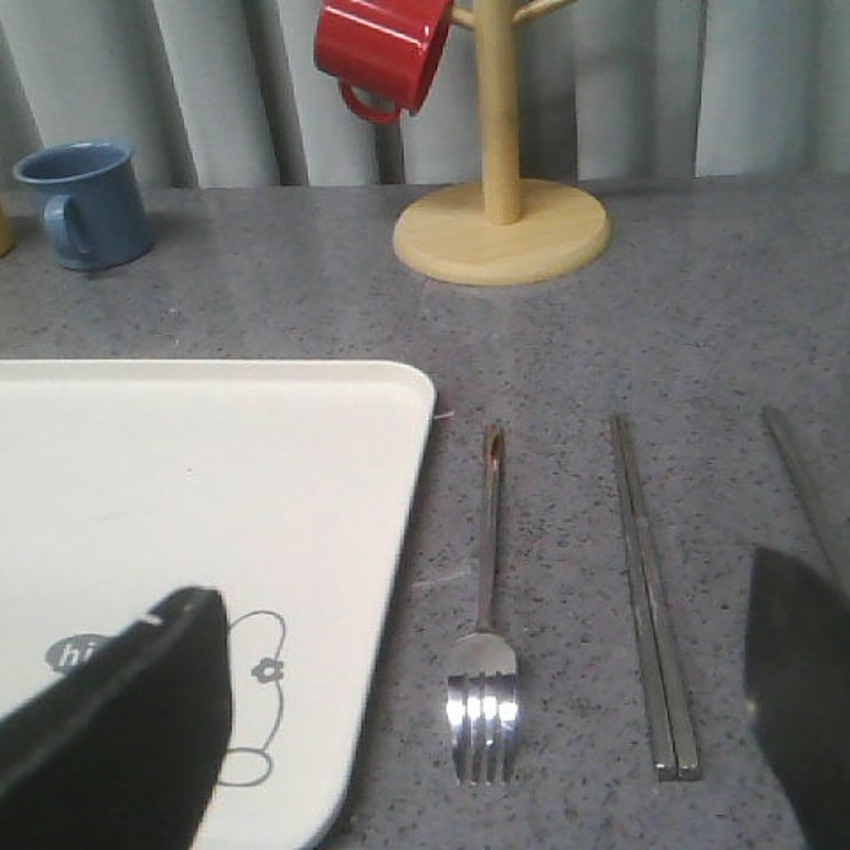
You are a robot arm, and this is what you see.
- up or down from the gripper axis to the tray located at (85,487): Down.
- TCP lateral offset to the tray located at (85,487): 18.5 cm left.
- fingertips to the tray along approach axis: 26.6 cm.
